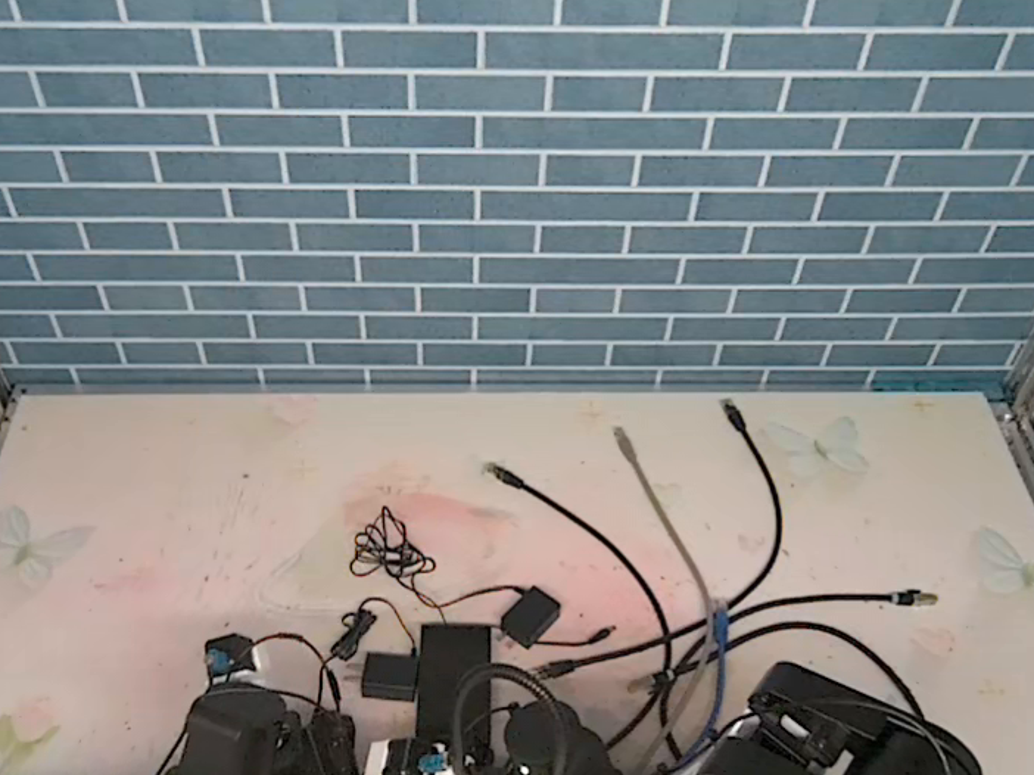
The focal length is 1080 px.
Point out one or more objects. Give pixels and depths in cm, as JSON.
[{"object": "black short ethernet cable", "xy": [500, 473], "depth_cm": 115.9}, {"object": "black power adapter", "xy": [535, 610], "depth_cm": 103.6}]
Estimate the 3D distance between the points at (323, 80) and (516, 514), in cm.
46.3
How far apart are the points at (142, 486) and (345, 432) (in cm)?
22.5
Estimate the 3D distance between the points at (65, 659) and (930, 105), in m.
0.961
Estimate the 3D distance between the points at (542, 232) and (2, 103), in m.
0.526
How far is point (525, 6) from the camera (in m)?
0.930
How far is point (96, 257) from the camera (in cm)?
113.5
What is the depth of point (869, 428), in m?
1.236
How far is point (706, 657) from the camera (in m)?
1.014
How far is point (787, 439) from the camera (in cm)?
120.6
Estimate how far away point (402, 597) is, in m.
1.051
